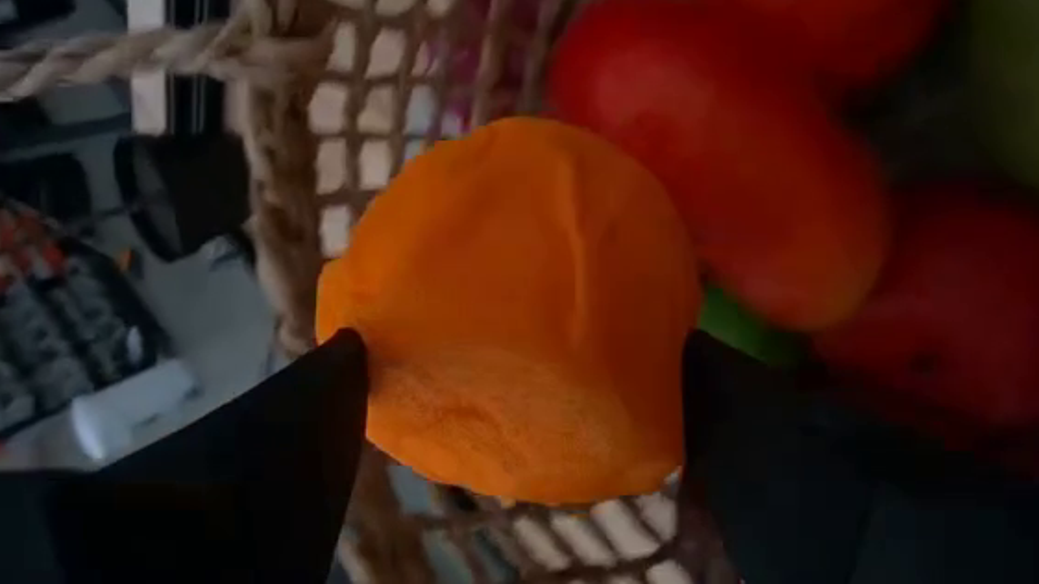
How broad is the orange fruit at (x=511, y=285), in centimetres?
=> 7.0 cm
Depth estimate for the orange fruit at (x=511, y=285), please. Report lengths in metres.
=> 0.105 m
